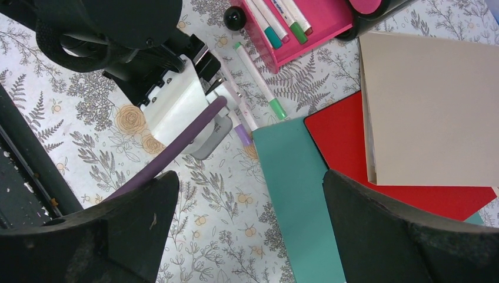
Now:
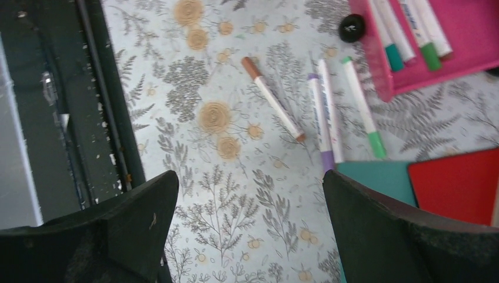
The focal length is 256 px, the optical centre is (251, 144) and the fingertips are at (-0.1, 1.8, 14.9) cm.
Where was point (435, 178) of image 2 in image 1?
[324, 124]
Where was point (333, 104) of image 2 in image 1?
[235, 84]
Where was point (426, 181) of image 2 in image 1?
[318, 128]
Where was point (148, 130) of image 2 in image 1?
[64, 147]
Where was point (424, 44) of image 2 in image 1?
[291, 24]
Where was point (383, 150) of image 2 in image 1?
[283, 112]
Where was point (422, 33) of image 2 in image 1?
[288, 15]
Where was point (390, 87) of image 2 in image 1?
[276, 61]
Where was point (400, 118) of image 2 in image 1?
[289, 84]
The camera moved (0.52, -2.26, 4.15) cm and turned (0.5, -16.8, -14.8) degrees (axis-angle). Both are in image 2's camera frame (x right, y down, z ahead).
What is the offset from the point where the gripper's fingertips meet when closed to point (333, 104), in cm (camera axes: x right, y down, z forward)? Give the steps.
In image 1: (235, 84)
Lens distortion: small
Corrected for the turn = (235, 84) rotated by (-0.5, 16.8, 14.8) degrees = (327, 92)
Shift in y = 92 - 104 = -12 px
Pixels from centre = 92 - 144 = -52 px
Depth = (focal length · move down - pixels from centre · move ahead) / shift = (256 · (-2.26) - (-52) · 4.15) / (-12) = (-578.56 - (-215.8)) / (-12) = -362.76 / (-12) = 30.2 cm
Right of the camera = (x - centre x) · depth / focal length = (333 - 251) · 30.2 / 256 = 9.7 cm
Down from the camera = (y - centre y) · depth / focal length = (104 - 144) · 30.2 / 256 = -4.7 cm
From the fingertips = (right, down, depth) - fingertips = (9.7, -4.7, 30.2) - (-0.1, 1.8, 14.9) = (9.8, -6.5, 15.3) cm
Would closing now pinch that exact spot? no
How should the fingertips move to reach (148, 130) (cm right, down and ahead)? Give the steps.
In image 1: (64, 147)
Lens distortion: small, but the parallax is too slight for a reliable depth
Estimated depth ≈ 33.0 cm
Right of the camera = (x - centre x) · depth / focal length = (148 - 251) · 33.0 / 256 = -13.3 cm
Down from the camera = (y - centre y) · depth / focal length = (130 - 144) · 33.0 / 256 = -1.8 cm
From the fingertips = (right, down, depth) - fingertips = (-13.3, -1.8, 33.0) - (-0.1, 1.8, 14.9) = (-13.2, -3.6, 18.1) cm
Would closing now pinch that exact spot? no
